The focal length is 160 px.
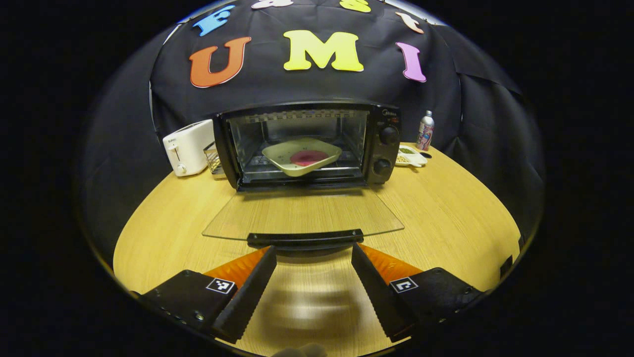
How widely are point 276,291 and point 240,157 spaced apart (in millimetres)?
273

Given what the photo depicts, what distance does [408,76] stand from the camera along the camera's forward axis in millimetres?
492

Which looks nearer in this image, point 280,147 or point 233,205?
point 233,205

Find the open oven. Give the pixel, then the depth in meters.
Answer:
(307, 147), 0.356 meters

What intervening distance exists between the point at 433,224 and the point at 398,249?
100 mm

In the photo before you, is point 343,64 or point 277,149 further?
point 343,64

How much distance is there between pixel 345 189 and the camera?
325 millimetres

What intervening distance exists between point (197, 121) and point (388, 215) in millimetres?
776

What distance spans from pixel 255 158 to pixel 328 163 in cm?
17.0

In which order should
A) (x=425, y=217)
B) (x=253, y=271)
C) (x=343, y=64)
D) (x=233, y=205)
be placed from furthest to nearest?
(x=343, y=64) → (x=233, y=205) → (x=425, y=217) → (x=253, y=271)

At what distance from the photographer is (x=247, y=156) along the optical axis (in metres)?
0.319

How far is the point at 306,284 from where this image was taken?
15.9cm

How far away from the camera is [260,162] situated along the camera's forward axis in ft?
1.080

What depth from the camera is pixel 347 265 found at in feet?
0.599

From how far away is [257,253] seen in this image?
126 millimetres

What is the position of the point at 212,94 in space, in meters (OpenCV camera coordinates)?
(-0.428, -0.410, 0.455)

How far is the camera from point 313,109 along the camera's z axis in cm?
22.0

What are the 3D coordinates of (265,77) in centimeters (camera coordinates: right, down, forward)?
(-19.7, -46.3, 47.2)
